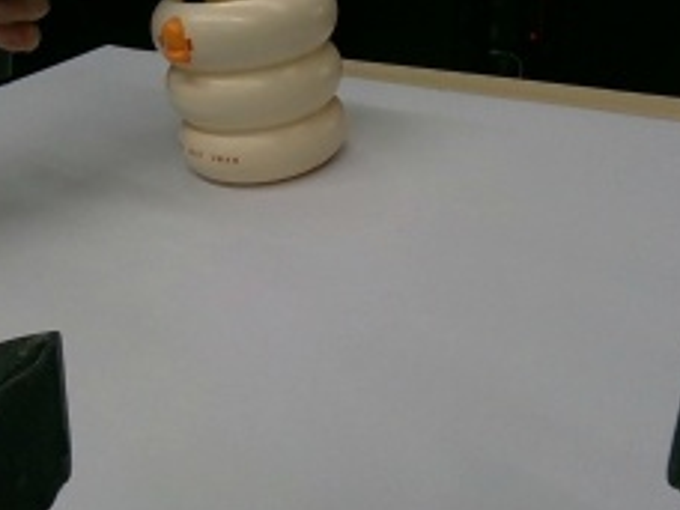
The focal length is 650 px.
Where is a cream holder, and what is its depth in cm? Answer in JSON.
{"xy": [246, 46], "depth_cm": 32.6}
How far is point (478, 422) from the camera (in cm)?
21.5
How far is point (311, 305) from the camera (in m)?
0.279
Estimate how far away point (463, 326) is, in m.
0.255
